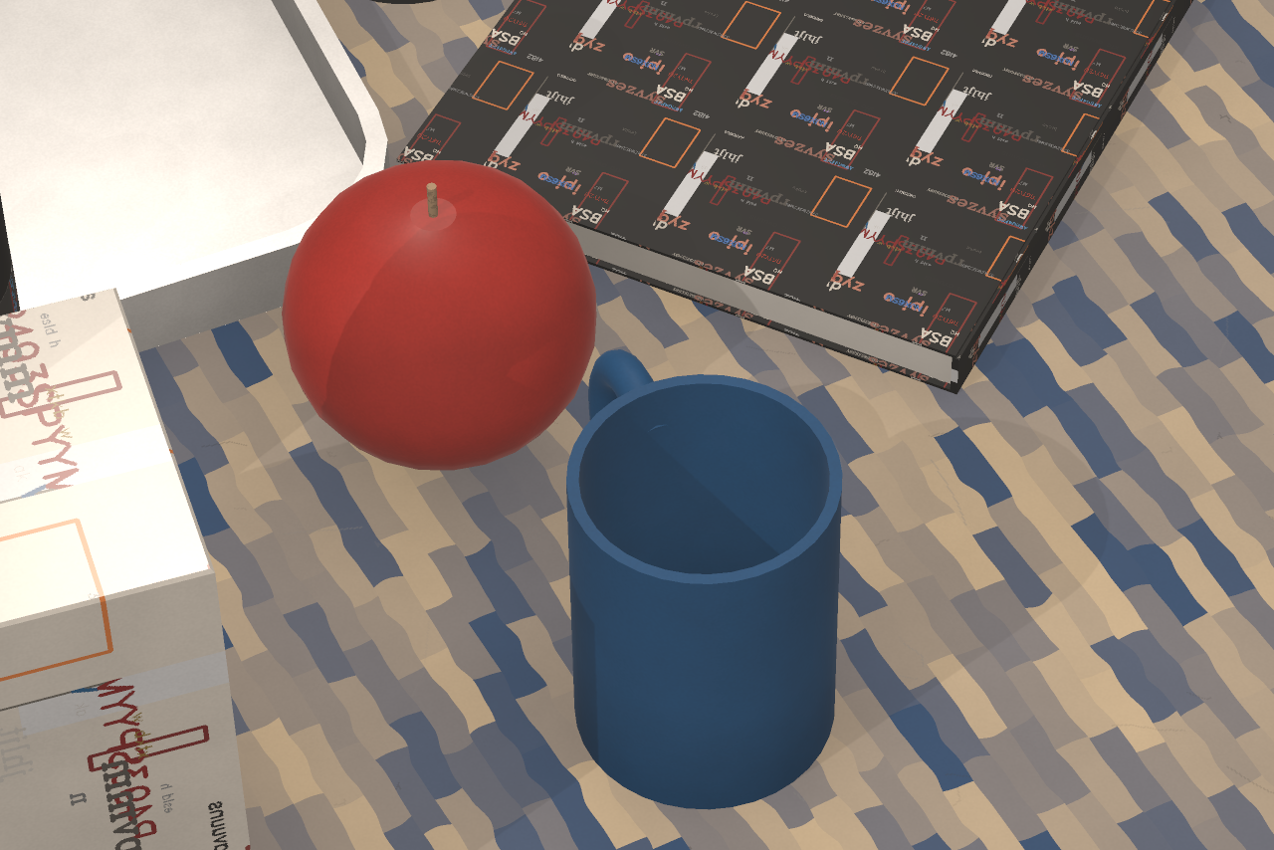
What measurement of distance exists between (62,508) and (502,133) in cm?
30.8

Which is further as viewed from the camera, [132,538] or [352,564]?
[352,564]

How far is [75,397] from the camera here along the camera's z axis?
3.331ft

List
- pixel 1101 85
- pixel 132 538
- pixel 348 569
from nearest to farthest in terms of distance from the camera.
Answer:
pixel 132 538 → pixel 348 569 → pixel 1101 85

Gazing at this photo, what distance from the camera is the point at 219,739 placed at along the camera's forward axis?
1025 mm

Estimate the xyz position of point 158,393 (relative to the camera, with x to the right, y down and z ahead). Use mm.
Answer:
(-128, -8, 1231)

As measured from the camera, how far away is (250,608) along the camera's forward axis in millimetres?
1181

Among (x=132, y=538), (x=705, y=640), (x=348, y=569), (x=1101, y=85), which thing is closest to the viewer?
(x=132, y=538)

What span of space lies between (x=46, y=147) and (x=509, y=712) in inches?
9.44

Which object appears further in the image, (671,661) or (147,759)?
(671,661)

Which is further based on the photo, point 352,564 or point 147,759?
point 352,564

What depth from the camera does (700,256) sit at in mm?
1241

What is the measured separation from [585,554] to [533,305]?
10.0cm

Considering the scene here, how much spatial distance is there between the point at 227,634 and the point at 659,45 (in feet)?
0.753

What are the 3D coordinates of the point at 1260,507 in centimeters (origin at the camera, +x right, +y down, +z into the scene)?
(16.3, 2.2, 120.0)

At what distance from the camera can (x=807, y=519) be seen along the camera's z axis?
112.9cm

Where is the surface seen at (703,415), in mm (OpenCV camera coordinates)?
(16, -2, 1121)

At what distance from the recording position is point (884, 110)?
1.277 metres

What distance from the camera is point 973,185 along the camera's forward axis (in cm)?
125.8

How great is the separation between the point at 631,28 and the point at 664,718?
10.35 inches

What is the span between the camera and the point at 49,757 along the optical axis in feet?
3.315

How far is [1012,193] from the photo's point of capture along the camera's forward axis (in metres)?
1.255

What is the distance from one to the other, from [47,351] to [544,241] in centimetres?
18.8
